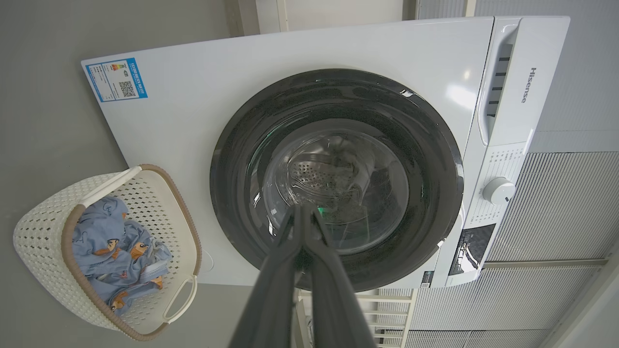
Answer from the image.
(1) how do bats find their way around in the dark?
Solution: many bats use echolocation, making high-pitched sounds and listening for the echoes.
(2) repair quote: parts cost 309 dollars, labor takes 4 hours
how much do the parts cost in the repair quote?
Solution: 309 dollars
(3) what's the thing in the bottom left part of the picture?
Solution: a white basket with blue patterned fabric
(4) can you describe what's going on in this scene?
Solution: a white front-loading washing machine appears turned on its side in the frame, with its round dark-rimmed door closed. a white basket with a tan rim holds some blue patterned fabric next to it, and a dark gripper reaches in from the edge of the view.
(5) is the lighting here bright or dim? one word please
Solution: dim
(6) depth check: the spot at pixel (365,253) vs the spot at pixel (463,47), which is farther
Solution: the spot at pixel (365,253)
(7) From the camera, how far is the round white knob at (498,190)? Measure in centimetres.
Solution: 43.2 cm
